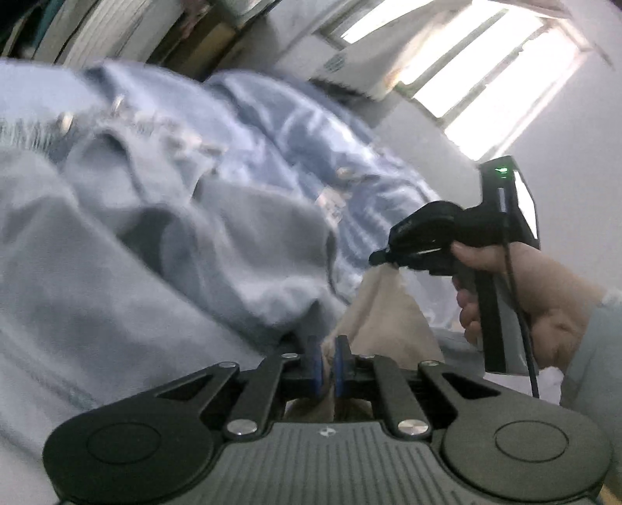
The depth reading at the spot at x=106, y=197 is 13.2 cm.
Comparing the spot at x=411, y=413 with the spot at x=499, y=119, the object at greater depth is the spot at x=499, y=119.
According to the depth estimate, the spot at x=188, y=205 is 17.4 cm from the camera.
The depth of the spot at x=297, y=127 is 65.5 cm.
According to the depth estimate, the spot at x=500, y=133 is 101.9 cm from the camera.
